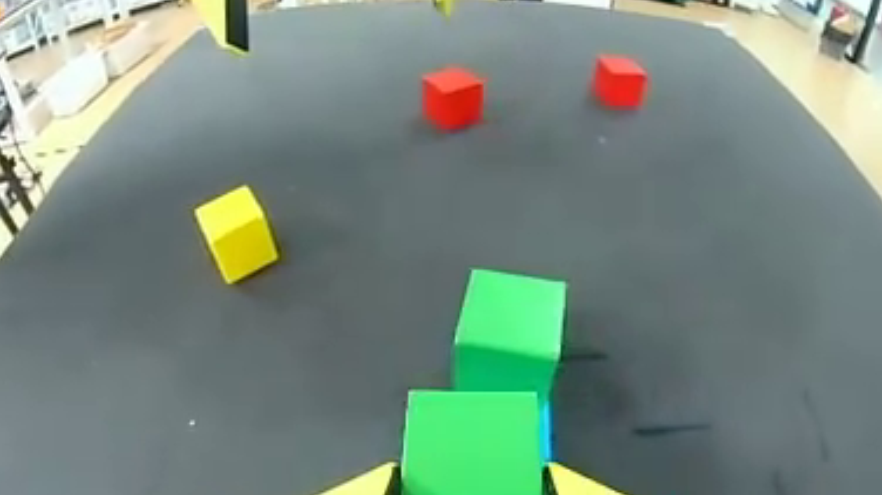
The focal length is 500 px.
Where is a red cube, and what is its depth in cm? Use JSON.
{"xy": [451, 90], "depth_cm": 29.6}
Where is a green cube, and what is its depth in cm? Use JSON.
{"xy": [507, 343], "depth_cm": 13.9}
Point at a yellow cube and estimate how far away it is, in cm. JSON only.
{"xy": [235, 226], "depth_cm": 20.7}
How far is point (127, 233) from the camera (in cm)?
24.4
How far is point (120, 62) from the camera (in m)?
2.147
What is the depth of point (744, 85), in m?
0.419
